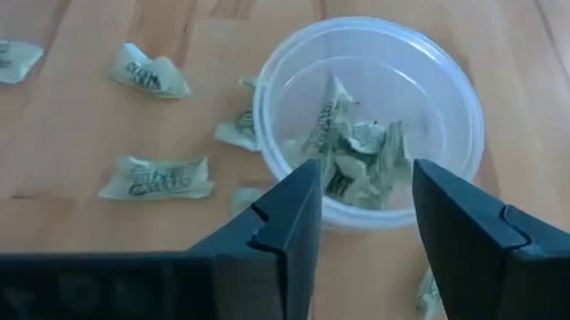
[INFO] the translucent white cup offset from gripper (L/R): Right by 0.023 m.
[INFO] hand lateral shift for the green-and-white packet near [8, 57]: Left by 0.223 m.
[INFO] fingertip plane to the green-and-white packet near [8, 57]: 0.135 m.
[INFO] TCP advance needed to reach the translucent white cup: 0.110 m.
